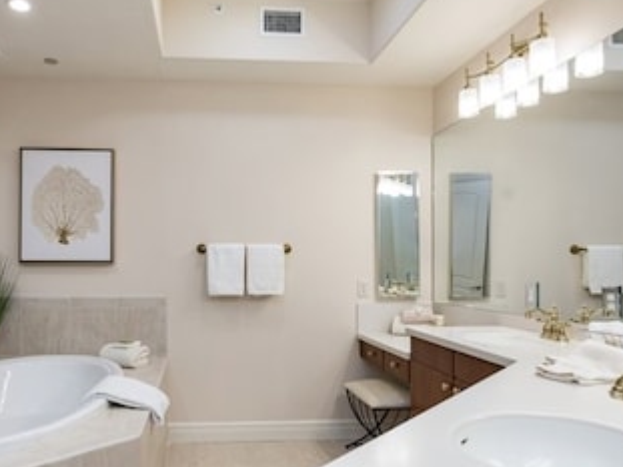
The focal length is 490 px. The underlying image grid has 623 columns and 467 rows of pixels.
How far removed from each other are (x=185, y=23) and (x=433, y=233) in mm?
2003

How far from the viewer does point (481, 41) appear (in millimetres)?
2846

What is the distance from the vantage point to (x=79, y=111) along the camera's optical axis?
297 centimetres

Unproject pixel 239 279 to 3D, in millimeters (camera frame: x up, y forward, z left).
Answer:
(-297, 3026, 471)

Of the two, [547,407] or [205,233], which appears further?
[205,233]

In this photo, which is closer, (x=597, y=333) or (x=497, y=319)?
(x=597, y=333)

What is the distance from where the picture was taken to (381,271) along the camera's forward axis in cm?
332

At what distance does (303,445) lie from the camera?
301 cm

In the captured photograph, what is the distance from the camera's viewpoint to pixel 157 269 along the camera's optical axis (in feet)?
9.87

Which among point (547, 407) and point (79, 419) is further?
point (79, 419)

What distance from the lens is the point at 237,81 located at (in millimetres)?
3170

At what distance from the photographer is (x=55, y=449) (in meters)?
1.44

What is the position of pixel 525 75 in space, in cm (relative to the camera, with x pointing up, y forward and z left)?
(71, 251, -94)

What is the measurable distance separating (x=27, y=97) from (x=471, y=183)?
273cm

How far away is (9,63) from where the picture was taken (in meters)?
2.69

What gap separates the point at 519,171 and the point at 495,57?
2.12 feet

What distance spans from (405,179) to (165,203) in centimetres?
158

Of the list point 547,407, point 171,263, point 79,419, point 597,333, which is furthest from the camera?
point 171,263

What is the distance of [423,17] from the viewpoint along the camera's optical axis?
2511 mm

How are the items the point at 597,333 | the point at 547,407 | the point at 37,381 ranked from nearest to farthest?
the point at 547,407 → the point at 597,333 → the point at 37,381

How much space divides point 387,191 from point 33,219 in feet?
7.43

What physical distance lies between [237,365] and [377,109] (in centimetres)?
190

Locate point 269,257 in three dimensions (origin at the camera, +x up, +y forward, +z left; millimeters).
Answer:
(-162, 3082, 288)
